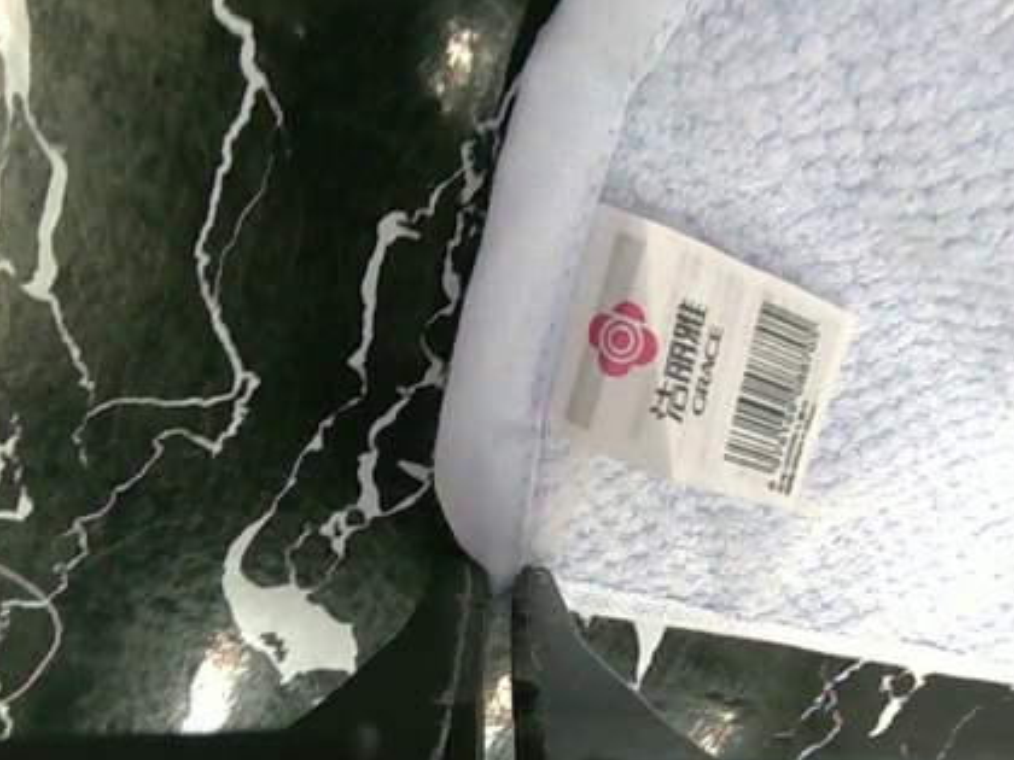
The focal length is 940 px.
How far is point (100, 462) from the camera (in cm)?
12.6
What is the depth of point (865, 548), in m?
0.165
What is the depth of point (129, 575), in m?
0.137
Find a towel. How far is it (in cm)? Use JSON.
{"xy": [976, 109], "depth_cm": 12.5}
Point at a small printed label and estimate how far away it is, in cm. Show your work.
Pixel: (696, 375)
Edge pixels: (658, 470), (728, 260)
Apparent size = sqrt((728 - 658)^2 + (470 - 260)^2) = 221 px
Physical size ≈ 3.3 cm
Distance = focal length * physical size / apparent size = 940 * 3.3 / 221 = 14.0 cm
